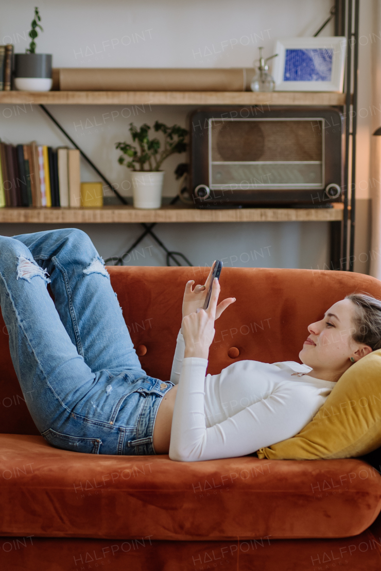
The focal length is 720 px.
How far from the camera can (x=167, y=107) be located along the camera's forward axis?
2956mm

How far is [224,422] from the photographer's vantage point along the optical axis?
1.45 m

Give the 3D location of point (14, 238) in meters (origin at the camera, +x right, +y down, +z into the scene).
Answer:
(-0.45, -0.12, 1.83)

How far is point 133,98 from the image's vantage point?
2.66 m

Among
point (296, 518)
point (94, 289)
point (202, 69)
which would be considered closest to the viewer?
point (296, 518)

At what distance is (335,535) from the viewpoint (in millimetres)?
1398

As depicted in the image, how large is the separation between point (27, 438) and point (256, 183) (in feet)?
4.58

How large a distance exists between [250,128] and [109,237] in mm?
765

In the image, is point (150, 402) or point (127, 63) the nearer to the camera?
point (150, 402)

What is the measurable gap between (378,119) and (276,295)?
4.52 ft

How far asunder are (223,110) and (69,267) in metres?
1.21

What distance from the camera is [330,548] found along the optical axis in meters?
1.42

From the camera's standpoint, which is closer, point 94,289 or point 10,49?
point 94,289

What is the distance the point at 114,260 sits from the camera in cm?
300

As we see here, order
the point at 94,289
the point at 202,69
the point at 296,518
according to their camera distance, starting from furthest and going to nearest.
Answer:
the point at 202,69 → the point at 94,289 → the point at 296,518

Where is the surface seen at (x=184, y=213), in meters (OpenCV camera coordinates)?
(-0.02, -0.27, 2.71)

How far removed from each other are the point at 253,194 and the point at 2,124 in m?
1.10

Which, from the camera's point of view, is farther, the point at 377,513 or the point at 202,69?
the point at 202,69

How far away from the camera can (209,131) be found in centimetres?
266

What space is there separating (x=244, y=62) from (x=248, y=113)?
0.37 metres

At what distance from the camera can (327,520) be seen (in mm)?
1389

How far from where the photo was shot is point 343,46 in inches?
107

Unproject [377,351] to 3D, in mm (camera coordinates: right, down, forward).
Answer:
(380, 134, 1480)
